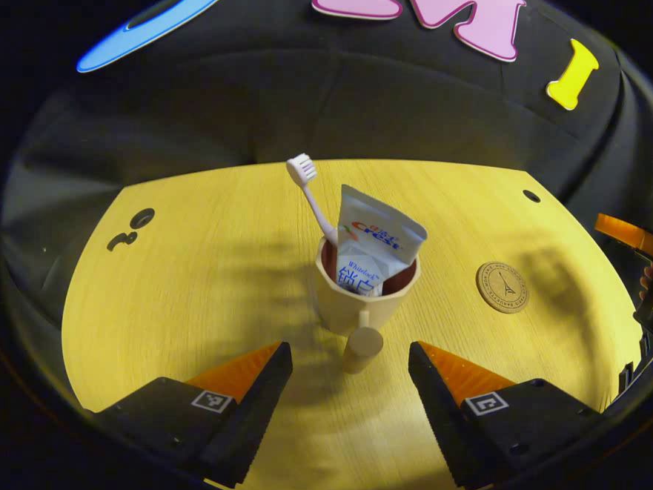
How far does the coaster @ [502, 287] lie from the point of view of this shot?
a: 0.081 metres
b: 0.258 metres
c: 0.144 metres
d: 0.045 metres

b: 0.258 metres

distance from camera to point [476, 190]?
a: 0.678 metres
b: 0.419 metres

b: 0.419 metres

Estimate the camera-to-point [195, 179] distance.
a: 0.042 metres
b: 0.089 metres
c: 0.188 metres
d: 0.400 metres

d: 0.400 metres

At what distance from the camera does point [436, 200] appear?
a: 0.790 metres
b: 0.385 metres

b: 0.385 metres

